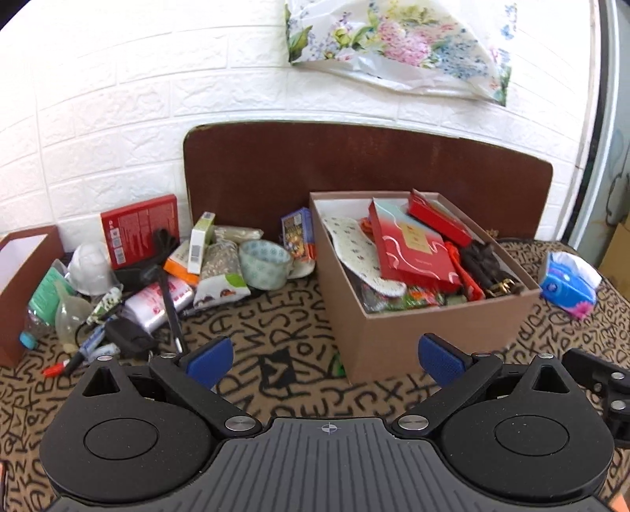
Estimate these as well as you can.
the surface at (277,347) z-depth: 14.5 inches
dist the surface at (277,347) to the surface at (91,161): 18.2 inches
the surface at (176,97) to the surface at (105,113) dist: 5.5 inches
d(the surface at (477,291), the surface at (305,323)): 9.2 inches
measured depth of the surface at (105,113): 13.5 inches
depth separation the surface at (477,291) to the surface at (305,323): 4.0 inches
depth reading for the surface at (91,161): 14.9 inches
